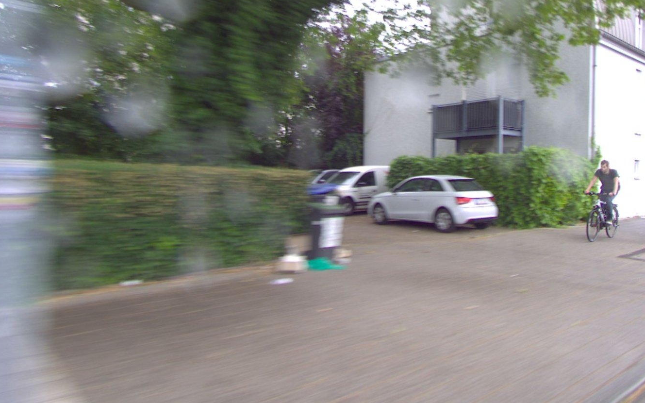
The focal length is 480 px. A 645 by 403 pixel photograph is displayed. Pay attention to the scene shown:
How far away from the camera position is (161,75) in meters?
7.85

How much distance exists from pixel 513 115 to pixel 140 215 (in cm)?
1280

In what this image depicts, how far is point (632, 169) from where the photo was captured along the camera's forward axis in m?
16.2

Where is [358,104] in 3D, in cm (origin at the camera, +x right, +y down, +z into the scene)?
(175, -451, 2305)

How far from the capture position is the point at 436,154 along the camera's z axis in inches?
678

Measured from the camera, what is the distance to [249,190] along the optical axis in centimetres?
711

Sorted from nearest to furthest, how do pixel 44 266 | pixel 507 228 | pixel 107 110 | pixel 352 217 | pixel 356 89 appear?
pixel 44 266
pixel 507 228
pixel 352 217
pixel 107 110
pixel 356 89

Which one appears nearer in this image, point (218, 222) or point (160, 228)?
point (160, 228)

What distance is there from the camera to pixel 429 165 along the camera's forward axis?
604 inches

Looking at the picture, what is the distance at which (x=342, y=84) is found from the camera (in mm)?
21625

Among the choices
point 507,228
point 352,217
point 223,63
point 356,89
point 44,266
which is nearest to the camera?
point 44,266

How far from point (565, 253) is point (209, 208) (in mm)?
6372

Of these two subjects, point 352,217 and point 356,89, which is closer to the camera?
point 352,217

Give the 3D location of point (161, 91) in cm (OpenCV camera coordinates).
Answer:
(-267, -177, 817)

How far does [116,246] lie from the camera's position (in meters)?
6.12

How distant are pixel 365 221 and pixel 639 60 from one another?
1149cm

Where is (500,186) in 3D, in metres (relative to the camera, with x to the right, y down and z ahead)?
(5.08, -0.41, 13.44)

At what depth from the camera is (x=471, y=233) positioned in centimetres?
1152

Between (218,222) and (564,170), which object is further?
(564,170)

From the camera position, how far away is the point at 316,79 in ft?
74.4

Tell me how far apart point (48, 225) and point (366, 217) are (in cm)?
1108

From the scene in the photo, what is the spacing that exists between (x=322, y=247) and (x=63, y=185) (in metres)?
3.47

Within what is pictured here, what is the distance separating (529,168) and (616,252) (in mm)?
4110
